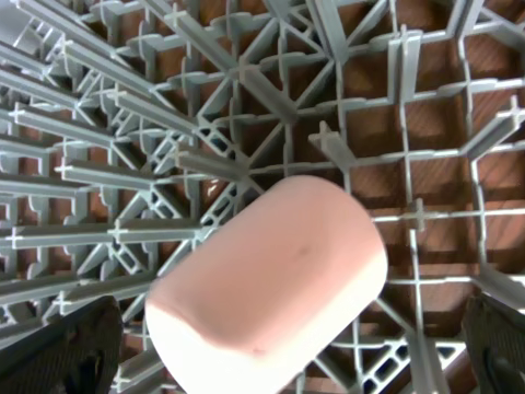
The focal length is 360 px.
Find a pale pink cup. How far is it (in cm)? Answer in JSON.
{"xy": [271, 288], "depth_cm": 12.8}
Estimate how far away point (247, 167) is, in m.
0.249
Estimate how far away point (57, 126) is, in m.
0.242
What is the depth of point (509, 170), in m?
0.216
